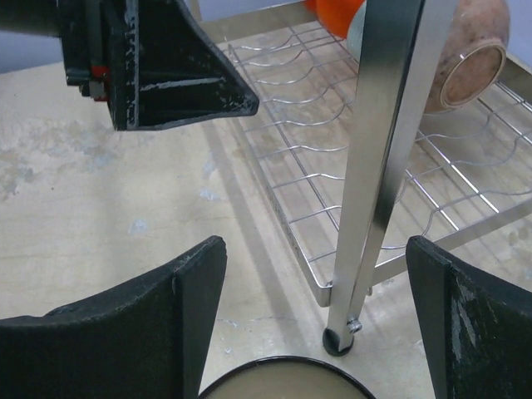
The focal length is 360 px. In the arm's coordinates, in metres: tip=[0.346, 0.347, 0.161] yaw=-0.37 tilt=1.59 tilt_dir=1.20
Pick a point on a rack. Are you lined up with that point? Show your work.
Rack: pixel (505, 154)
Going straight down, the gripper lands at: (322, 356)
Gap right in the picture ≈ 0.198 m
Gap up in the picture ≈ 0.208 m
Picture right, in the arm's axes = (cos(yaw), sin(yaw)) = (cos(-0.37), sin(-0.37)) = (0.932, -0.362)
Picture up, in the arm's axes = (-sin(yaw), cos(yaw)) = (0.362, 0.932)
Move = gap right × picture right + gap up × picture up = 0.198 × (0.932, -0.362) + 0.208 × (0.362, 0.932) = (0.260, 0.122) m
Goal = tip + move = (0.346, 0.347) + (0.260, 0.122) = (0.606, 0.469) m
Length of the move = √(0.260² + 0.122²) = 0.287 m
Lined up (within 0.02 m)? 0.287 ≥ 0.02, so no
